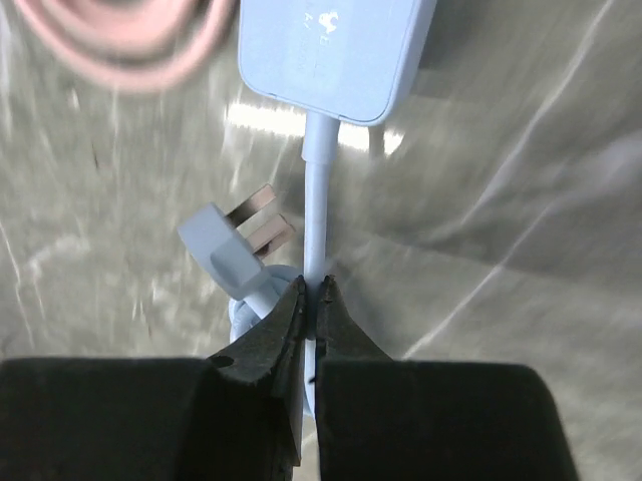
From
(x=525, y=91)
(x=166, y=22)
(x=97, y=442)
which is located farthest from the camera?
(x=166, y=22)

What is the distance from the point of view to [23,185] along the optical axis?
0.258 m

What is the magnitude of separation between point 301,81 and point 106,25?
103 mm

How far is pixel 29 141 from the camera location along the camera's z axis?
0.228 meters

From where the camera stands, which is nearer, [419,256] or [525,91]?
[525,91]

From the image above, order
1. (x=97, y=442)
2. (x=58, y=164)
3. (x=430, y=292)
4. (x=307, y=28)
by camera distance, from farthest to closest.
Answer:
(x=58, y=164)
(x=430, y=292)
(x=307, y=28)
(x=97, y=442)

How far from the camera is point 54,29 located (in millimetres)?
157

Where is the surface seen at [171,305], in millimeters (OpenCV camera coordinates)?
(-106, 45, 263)

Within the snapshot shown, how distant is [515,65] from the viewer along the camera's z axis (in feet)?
0.375

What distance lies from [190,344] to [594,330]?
0.800 ft

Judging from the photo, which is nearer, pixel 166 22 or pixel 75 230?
pixel 166 22

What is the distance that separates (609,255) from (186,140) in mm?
175

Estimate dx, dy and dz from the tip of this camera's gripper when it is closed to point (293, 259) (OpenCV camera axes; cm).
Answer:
(-1.2, -0.8, 4.4)

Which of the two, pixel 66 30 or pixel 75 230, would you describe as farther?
pixel 75 230

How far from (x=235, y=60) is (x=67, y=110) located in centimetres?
11.2

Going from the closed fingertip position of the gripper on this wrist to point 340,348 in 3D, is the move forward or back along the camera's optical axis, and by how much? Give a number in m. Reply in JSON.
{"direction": "back", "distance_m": 0.067}

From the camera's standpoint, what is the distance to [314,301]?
11.6cm

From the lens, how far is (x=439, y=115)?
130 millimetres

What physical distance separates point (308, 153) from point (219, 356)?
0.212ft

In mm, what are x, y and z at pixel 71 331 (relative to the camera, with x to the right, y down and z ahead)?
(-236, 85, 358)

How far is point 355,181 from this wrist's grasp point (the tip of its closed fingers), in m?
0.045

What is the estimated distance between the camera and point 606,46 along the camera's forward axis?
10.4 cm

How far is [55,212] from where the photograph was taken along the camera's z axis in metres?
0.259

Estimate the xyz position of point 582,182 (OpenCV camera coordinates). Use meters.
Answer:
(0.080, -0.018, 0.124)

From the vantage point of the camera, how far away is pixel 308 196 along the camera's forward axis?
0.406ft

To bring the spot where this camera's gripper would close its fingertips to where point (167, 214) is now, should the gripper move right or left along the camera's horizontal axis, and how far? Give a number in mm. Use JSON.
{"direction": "left", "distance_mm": 83}

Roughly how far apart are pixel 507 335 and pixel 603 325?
0.035 metres
